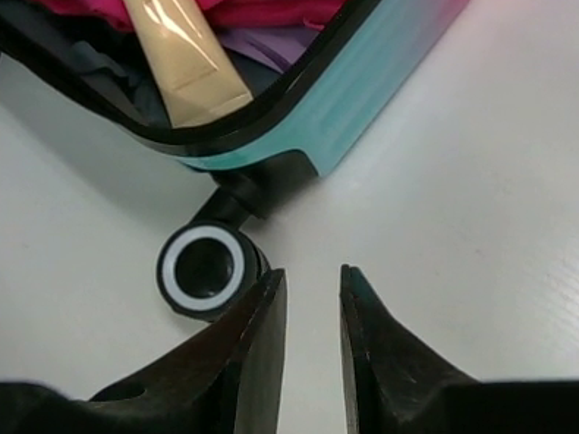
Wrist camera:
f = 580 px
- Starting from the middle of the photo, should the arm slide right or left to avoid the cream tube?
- Right
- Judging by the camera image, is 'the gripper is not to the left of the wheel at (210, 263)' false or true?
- True
